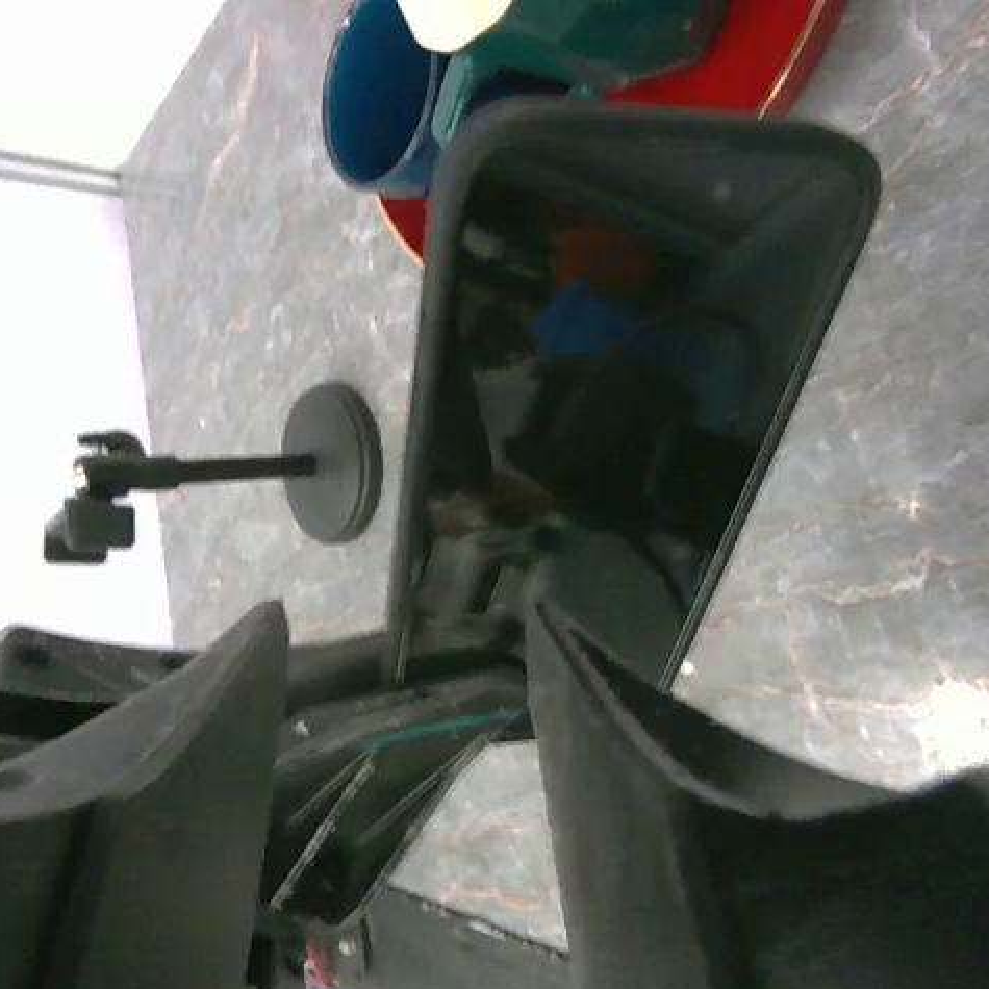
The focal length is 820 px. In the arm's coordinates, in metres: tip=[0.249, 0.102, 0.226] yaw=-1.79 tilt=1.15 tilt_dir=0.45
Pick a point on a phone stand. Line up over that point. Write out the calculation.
Phone stand: at (327, 463)
Spot straight below the gripper: (629, 580)
Offset right in the image: about -0.362 m
Offset up in the image: about 0.020 m
Image right, in the arm's axes = (cos(yaw), sin(yaw)) = (cos(-1.79), sin(-1.79)) = (-0.217, -0.976)
Image up, in the arm's axes = (-sin(yaw), cos(yaw)) = (0.976, -0.217)
Move = offset right * image right + offset up * image up = -0.362 * (-0.217, -0.976) + 0.020 * (0.976, -0.217) = (0.098, 0.349) m
New position = tip + move = (0.249, 0.102) + (0.098, 0.349) = (0.347, 0.451) m
Distance to move = sqrt(0.098^2 + 0.349^2) = 0.362 m
Lined up to begin with (within 0.02 m)? 0.362 >= 0.02, so no
